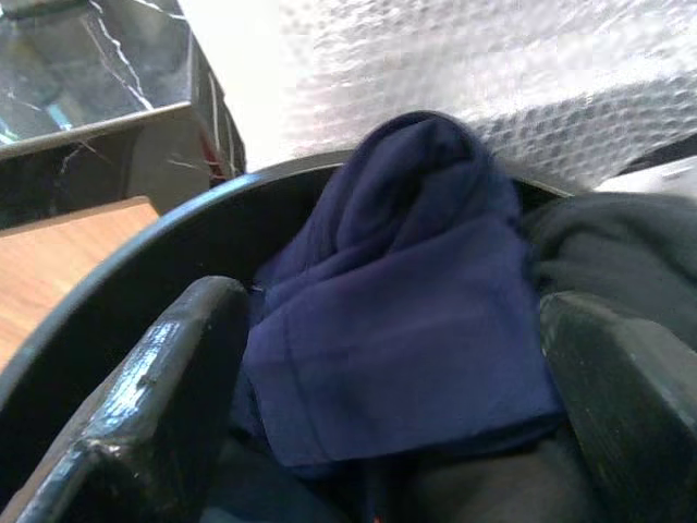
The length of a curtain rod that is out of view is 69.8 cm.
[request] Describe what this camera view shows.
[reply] Two dark gripper fingers are on either side of a bunched navy blue cloth, above a dark round container with more dark fabric in it. Behind it are a sheet of silvery bubble-textured material and a black surface with white marble-like veins. A patch of light wood-coloured surface shows at the left.
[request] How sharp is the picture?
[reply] It is rather soft and slightly blurry, with little fine detail.
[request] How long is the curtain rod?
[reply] The curtain rod is 69.8 cm long.
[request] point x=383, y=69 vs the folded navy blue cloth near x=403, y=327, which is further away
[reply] point x=383, y=69
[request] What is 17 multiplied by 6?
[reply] It's 102.
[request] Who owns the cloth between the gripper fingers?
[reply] The photo can't show that.
